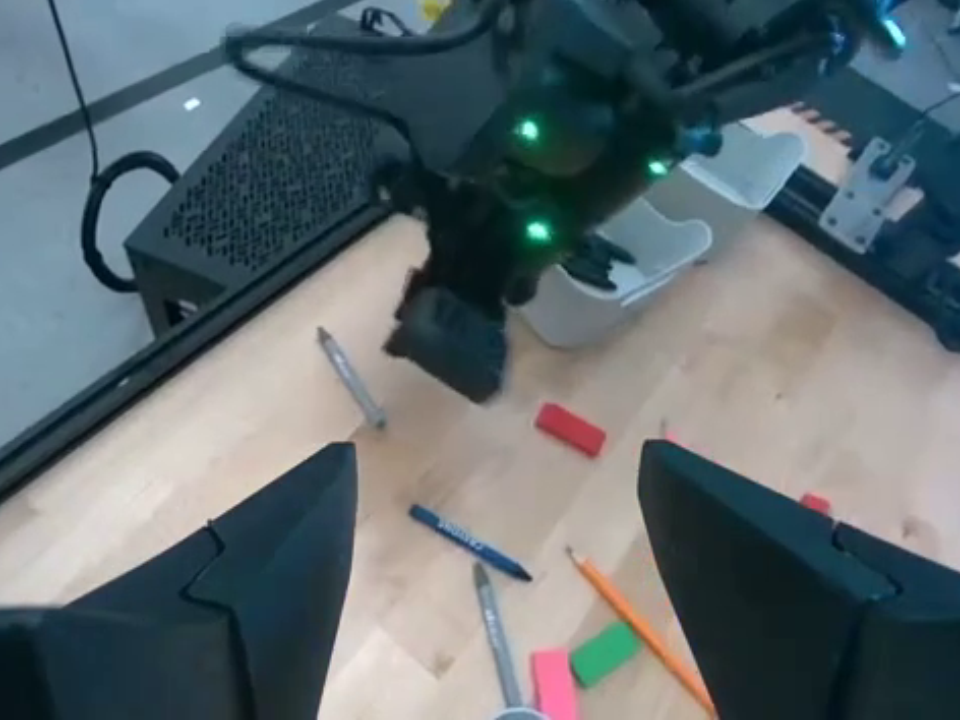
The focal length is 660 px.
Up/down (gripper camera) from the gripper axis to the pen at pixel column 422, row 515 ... down
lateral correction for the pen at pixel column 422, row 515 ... left by 2.4 centimeters
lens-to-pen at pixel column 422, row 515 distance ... 41.8 centimeters
